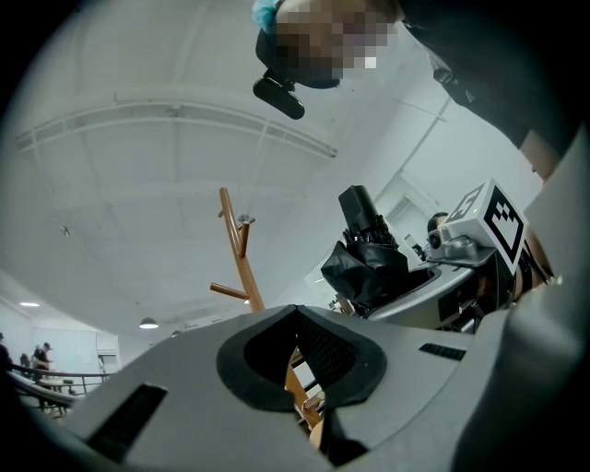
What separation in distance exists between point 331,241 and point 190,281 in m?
4.335

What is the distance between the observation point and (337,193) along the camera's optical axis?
2.595 m

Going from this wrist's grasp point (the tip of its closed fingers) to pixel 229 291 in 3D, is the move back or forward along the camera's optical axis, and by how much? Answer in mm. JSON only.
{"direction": "forward", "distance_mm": 166}

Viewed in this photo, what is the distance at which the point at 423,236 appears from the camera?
3.530m

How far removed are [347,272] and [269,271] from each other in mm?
4847

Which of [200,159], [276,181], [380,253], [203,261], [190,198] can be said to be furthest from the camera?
[203,261]

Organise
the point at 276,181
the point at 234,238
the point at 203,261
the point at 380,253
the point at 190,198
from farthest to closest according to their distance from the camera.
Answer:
the point at 203,261 > the point at 276,181 > the point at 190,198 > the point at 234,238 > the point at 380,253

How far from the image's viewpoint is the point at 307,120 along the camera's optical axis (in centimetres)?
179.1

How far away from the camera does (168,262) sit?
2.804m

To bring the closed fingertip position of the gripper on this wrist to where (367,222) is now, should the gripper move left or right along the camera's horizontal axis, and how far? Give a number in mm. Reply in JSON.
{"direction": "right", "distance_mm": 67}

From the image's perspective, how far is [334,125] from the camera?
202.1cm

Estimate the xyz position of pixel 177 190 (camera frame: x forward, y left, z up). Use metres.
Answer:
(1.868, 1.987, 0.792)

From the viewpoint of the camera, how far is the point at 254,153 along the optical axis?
197.8 centimetres

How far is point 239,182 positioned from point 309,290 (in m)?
3.750

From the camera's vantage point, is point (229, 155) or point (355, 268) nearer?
point (355, 268)

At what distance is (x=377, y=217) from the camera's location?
13.7 cm

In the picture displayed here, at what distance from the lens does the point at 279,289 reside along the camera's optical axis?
4469 millimetres

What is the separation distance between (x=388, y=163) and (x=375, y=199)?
62.8cm

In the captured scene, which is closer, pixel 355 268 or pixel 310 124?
pixel 355 268

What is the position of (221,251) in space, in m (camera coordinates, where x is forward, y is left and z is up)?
(3.487, 1.986, -0.377)

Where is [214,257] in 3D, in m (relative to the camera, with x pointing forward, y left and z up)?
(3.518, 2.244, -0.566)

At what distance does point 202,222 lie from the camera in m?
2.611

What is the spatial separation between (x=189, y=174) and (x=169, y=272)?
2.931 meters

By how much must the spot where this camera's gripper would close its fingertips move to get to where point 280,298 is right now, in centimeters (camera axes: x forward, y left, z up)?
(474.6, 55.1, -219.0)

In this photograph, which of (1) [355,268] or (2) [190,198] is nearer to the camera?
(1) [355,268]

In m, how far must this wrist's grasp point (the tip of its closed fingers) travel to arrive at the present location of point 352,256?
0.063

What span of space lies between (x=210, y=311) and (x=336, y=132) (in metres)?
7.886
